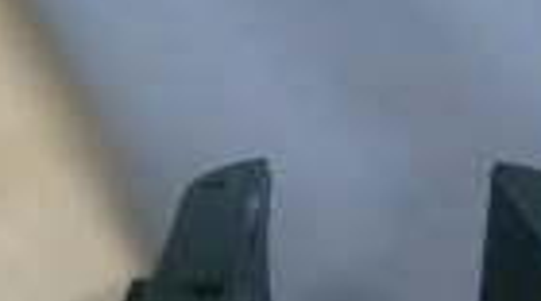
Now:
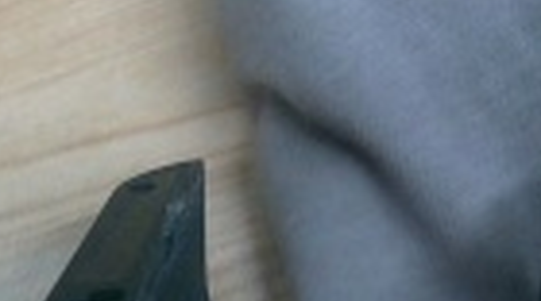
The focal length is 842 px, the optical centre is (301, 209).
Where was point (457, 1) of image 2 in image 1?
out of view
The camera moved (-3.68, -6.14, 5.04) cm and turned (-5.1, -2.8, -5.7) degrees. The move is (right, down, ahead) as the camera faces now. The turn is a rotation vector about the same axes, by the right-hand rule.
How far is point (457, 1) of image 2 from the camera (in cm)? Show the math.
In image 1: out of view, so can't triangulate
Depth ≈ 12.4 cm
